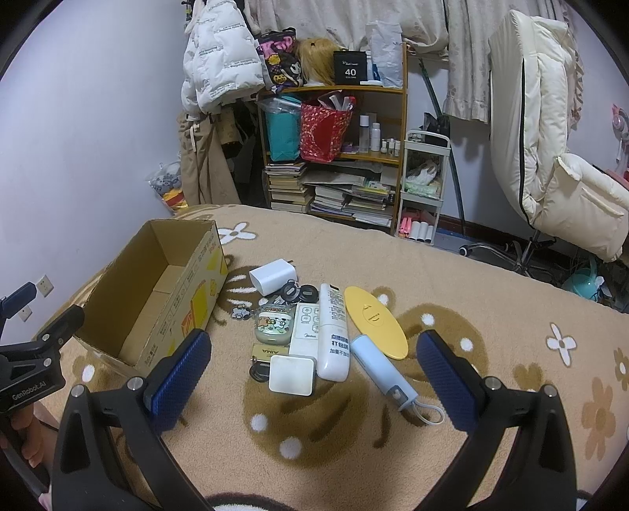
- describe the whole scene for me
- A bed with a tan patterned blanket holds a cardboard box and a cluster of small toiletry-like items, with dark gripper jaws with blue pads in the foreground. Behind it are a cluttered wooden shelf, a small white rack and a cream padded office chair. A white puffer jacket hangs at the upper left, near a plain pale wall.
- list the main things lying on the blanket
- open cardboard box, white tube, yellow oval item, light blue item with white strap, small jar, white cup-like item, small boxes
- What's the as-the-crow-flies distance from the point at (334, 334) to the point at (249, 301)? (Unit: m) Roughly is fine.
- Approx. 0.15 m
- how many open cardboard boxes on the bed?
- one
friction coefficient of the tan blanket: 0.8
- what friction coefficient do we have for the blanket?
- The blanket's friction coefficient is 0.8.
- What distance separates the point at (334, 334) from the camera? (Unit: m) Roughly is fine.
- Approx. 0.29 m
